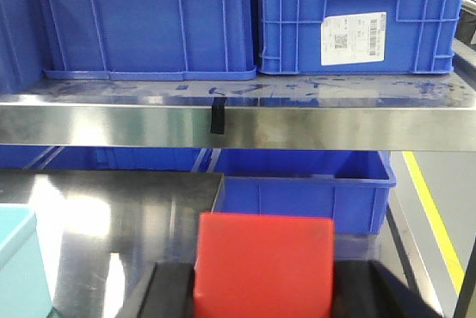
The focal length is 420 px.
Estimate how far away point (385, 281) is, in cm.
9.8
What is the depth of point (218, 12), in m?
0.65
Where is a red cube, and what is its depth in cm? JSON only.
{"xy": [263, 287], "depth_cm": 10.4}
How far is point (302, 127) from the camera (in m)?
0.53
